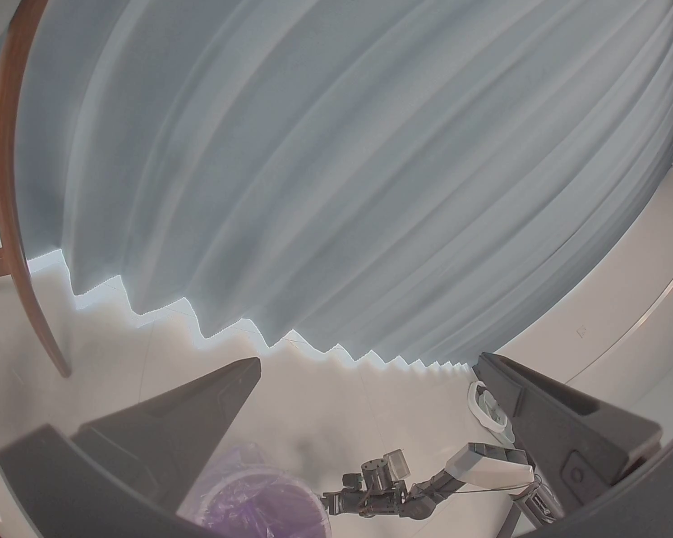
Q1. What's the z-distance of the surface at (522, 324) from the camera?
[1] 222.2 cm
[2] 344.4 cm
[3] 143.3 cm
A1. [3] 143.3 cm

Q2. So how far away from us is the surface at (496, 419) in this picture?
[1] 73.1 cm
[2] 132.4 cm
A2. [2] 132.4 cm

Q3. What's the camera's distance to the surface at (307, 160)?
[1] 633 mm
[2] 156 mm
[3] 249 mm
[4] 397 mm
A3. [4] 397 mm

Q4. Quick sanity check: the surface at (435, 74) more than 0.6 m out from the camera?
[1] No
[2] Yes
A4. [1] No

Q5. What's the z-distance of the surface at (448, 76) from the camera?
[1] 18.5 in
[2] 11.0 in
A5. [2] 11.0 in

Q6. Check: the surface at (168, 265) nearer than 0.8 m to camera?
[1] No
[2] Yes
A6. [2] Yes

